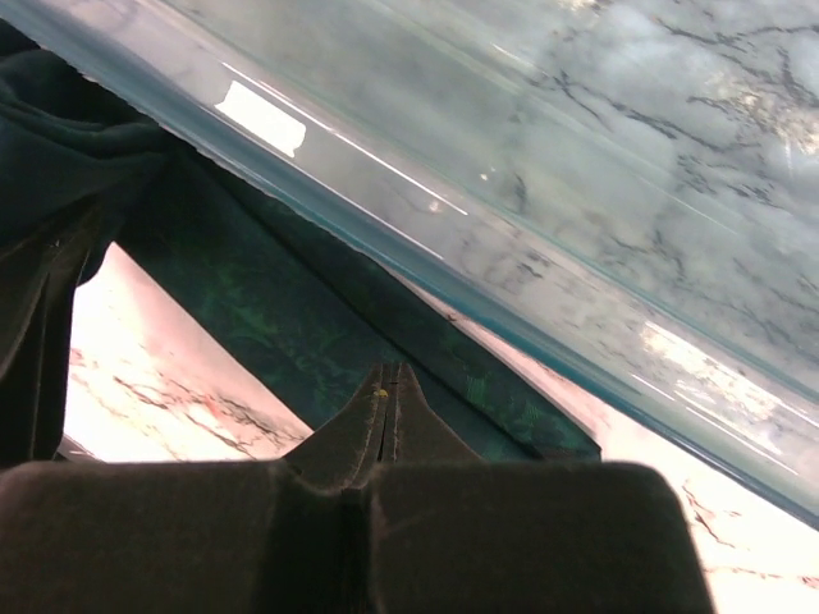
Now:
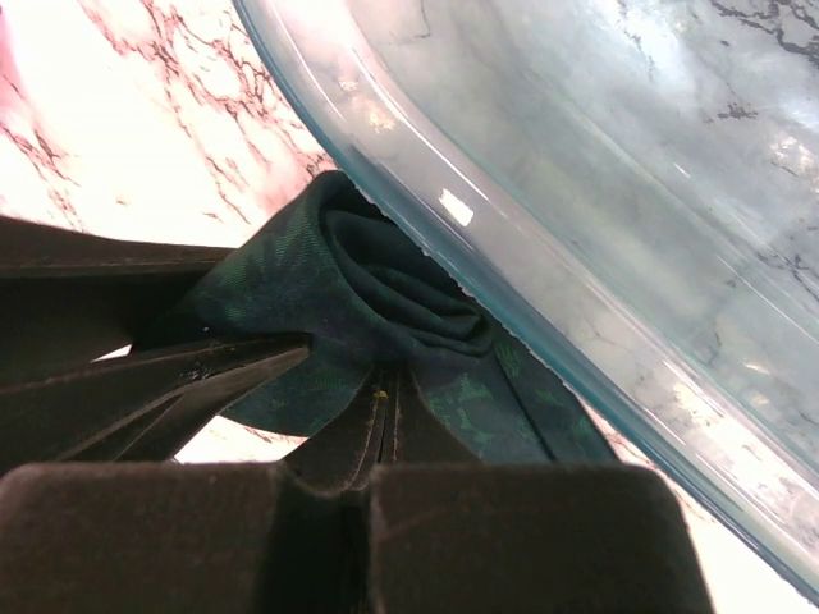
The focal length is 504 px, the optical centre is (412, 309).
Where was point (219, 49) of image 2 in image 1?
out of view
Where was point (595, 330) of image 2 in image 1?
[411, 205]
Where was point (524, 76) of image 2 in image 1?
out of view
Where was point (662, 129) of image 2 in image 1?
out of view
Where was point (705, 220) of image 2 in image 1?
[473, 57]
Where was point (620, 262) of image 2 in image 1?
[412, 125]
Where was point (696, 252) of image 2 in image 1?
[476, 94]
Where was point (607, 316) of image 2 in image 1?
[416, 188]
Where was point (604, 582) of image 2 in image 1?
on the gripper
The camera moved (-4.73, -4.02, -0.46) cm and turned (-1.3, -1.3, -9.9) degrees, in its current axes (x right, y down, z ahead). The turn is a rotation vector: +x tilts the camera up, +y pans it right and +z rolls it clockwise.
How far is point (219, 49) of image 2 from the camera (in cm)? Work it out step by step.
Same point in image 1: out of view, so can't triangulate
Estimated depth: about 17.2 cm
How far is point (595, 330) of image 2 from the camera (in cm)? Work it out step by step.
Same point in image 1: (411, 205)
Lens distortion: small
Corrected for the turn = (411, 205) rotated by (1.3, 1.3, 9.9) degrees = (441, 195)
Shift in x = 441 - 595 = -154 px
Pixels from centre = 441 - 412 = 29 px
Depth = (focal length * move right - pixels from centre * move ahead) / shift = (504 * (-4.73) - 29 * (-0.46)) / (-154) = (-2383.92 - (-13.34)) / (-154) = -2370.58 / (-154) = 15.4 cm
